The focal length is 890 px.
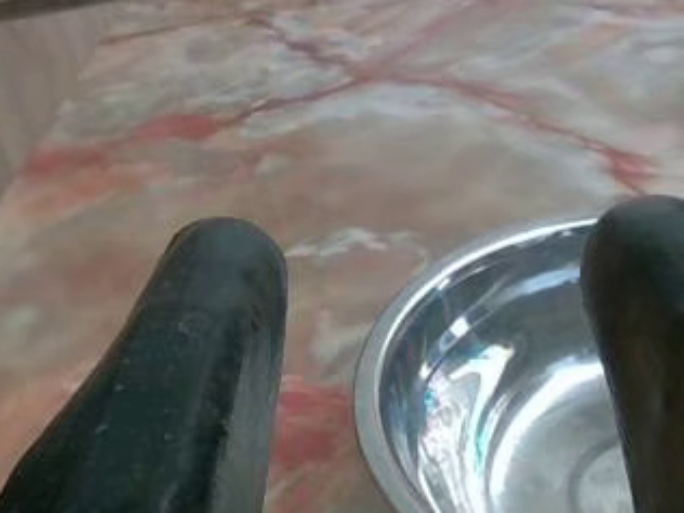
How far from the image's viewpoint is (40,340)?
345 millimetres

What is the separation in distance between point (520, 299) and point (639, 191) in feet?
0.430

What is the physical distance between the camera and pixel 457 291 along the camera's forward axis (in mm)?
250

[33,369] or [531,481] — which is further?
[33,369]

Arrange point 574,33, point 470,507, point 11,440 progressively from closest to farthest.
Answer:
point 470,507 → point 11,440 → point 574,33

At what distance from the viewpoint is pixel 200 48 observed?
0.649 metres

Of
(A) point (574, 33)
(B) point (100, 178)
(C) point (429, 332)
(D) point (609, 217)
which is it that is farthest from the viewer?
(A) point (574, 33)

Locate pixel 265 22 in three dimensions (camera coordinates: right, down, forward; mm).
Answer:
(-59, -182, 677)

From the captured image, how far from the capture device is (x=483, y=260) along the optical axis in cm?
25.5

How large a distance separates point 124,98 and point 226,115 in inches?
3.88

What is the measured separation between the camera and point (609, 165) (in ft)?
1.257

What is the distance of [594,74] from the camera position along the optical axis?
473mm

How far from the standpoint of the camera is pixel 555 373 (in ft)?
0.841

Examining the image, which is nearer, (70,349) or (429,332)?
(429,332)

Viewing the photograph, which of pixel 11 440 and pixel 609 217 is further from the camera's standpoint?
pixel 11 440

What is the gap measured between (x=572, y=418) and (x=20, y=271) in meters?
0.259

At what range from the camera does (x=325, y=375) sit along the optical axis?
0.295 meters

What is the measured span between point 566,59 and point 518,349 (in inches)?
11.61

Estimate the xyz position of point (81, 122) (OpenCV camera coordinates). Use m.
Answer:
(-0.163, -0.084, 0.553)

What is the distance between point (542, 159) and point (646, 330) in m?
0.323

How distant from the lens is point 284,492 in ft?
0.834

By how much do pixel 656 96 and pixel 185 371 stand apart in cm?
41.5

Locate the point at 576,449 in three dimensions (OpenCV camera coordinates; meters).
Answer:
(0.066, 0.054, 0.244)
